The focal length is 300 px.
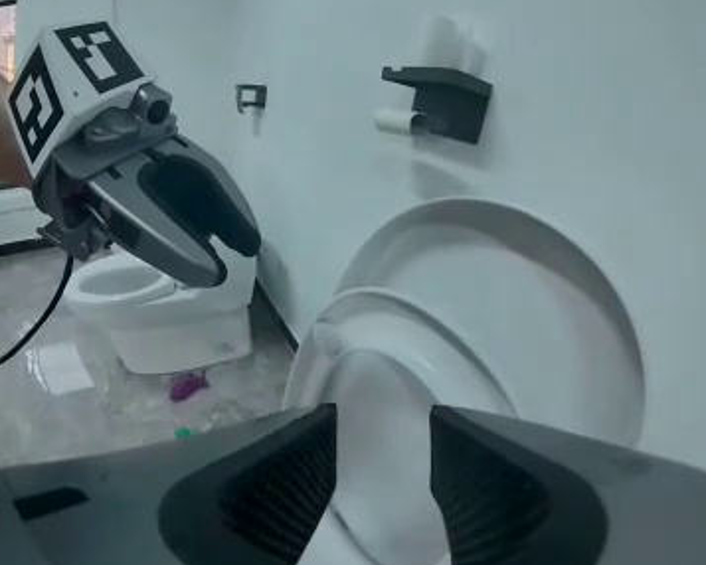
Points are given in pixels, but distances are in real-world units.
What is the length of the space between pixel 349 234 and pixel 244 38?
1.642 metres

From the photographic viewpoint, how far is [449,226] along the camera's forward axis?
28.2 centimetres

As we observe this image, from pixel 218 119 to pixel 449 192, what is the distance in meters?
2.298

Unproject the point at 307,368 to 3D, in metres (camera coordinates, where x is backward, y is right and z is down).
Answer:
(-0.374, -0.058, 0.109)

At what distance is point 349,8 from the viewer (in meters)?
0.650

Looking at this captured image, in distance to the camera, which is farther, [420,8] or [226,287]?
[226,287]

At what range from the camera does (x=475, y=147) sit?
0.447m

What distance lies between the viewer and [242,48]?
60.29 inches

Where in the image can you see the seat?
(382,376)

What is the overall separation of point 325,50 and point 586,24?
30.23 inches

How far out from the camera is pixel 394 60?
55.8cm

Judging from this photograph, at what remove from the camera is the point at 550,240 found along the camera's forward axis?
0.652 ft

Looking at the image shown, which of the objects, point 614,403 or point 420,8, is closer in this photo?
point 614,403

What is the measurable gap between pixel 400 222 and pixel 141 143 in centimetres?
23.9

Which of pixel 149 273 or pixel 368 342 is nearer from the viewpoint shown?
pixel 368 342

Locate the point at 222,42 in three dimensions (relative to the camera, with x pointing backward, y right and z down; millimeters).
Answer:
(-1865, -1068, -1851)

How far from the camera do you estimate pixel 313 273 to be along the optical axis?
3.551 feet

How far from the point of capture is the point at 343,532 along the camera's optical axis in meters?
0.425
